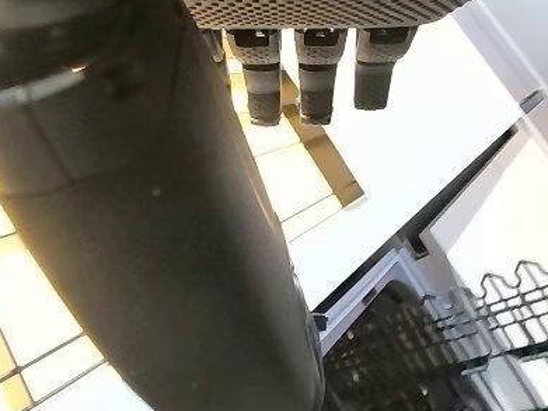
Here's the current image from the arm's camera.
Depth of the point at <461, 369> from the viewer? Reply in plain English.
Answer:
From the lens, the point at <461, 369> is about 503 mm away.
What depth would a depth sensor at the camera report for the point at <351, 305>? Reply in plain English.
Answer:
The range from the camera to the point at <351, 305> is 410 mm.
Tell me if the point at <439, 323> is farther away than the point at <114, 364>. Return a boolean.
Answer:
true
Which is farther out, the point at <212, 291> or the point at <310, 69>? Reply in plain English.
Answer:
As for the point at <212, 291> and the point at <310, 69>, the farther away is the point at <310, 69>.
